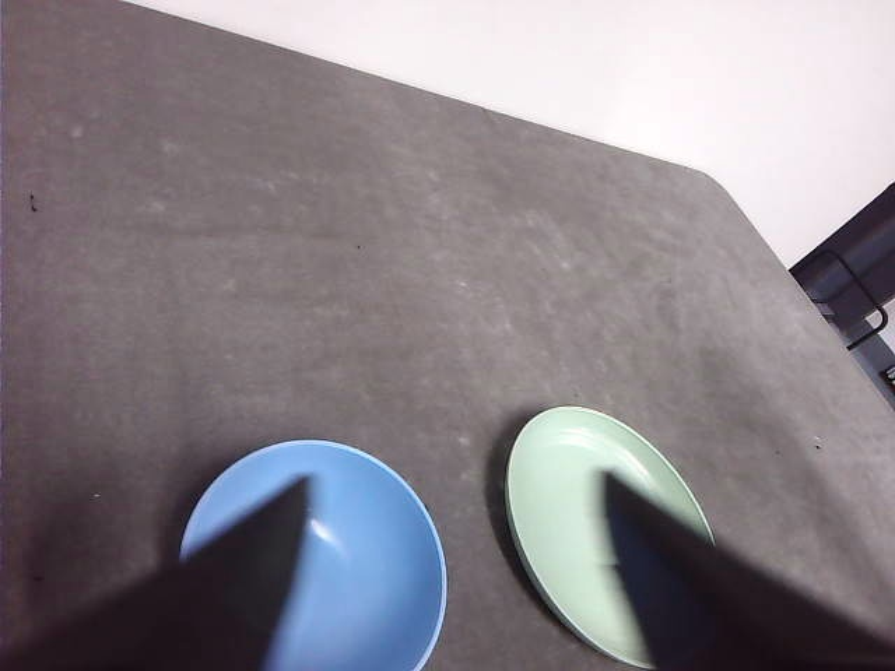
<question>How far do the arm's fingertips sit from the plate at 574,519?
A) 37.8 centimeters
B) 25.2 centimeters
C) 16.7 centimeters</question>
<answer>A</answer>
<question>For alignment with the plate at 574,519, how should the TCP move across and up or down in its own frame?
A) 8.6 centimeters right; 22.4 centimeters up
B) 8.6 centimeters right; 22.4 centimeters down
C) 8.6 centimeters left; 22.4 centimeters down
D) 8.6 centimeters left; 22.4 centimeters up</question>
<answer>B</answer>
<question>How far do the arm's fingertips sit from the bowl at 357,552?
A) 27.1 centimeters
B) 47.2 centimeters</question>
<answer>A</answer>
